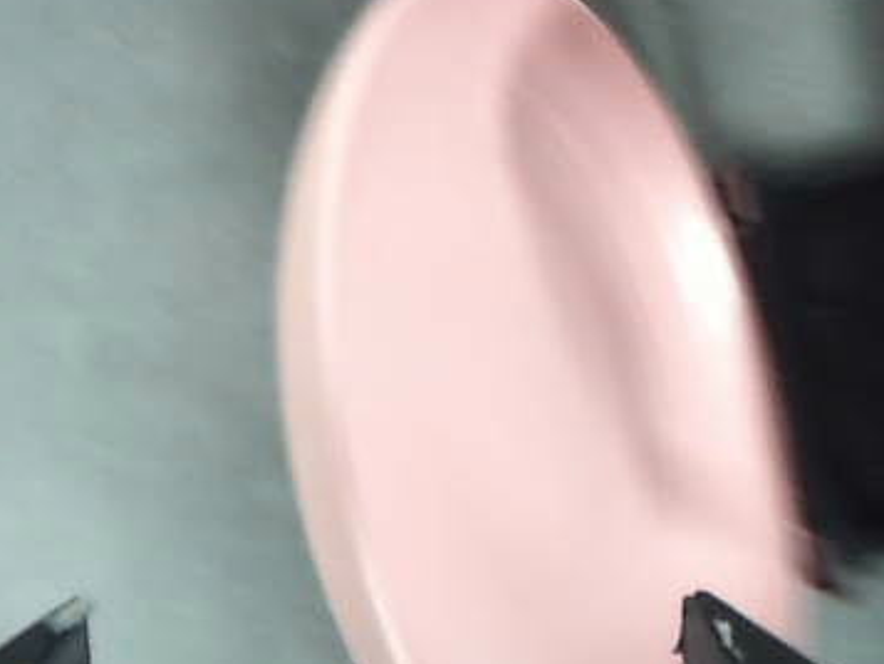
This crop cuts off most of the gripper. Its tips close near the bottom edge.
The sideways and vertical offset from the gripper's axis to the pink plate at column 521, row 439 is 3.1 cm to the right and 4.2 cm down.
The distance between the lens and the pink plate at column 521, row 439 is 27.3 cm.
